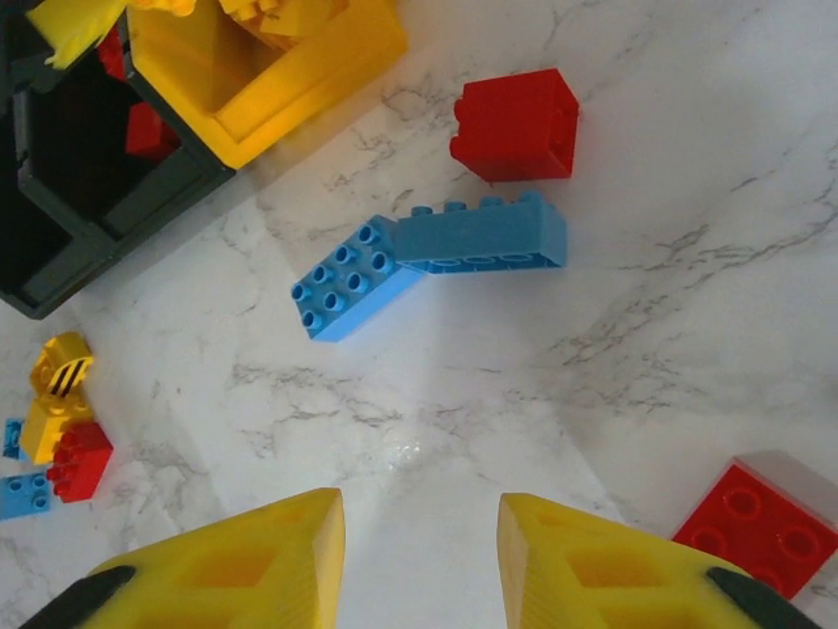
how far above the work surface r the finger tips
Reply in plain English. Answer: To bring its tips level with the work surface, the hand must descend 12.4 centimetres.
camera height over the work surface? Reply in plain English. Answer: The lens's height over the work surface is 20.7 centimetres.
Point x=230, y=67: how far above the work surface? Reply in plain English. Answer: Measured up from the work surface, point x=230, y=67 is at 2.7 centimetres.
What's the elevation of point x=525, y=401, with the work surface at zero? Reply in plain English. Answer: Relative to the work surface, the height of point x=525, y=401 is 0.0 centimetres.
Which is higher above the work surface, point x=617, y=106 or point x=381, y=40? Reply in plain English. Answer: Of point x=617, y=106 and point x=381, y=40, point x=381, y=40 is higher.
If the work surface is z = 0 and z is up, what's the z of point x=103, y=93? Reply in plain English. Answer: Relative to the work surface, the height of point x=103, y=93 is 3.4 centimetres.
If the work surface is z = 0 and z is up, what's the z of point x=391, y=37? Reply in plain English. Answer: Measured up from the work surface, point x=391, y=37 is at 3.2 centimetres.
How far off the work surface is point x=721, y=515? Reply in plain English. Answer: Measured up from the work surface, point x=721, y=515 is at 1.8 centimetres.
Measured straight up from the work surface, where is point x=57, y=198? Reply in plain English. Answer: Measured up from the work surface, point x=57, y=198 is at 6.7 centimetres.
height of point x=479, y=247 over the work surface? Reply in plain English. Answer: Measured up from the work surface, point x=479, y=247 is at 3.1 centimetres.
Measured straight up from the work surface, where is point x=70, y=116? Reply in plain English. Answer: Point x=70, y=116 is 5.6 centimetres above the work surface.
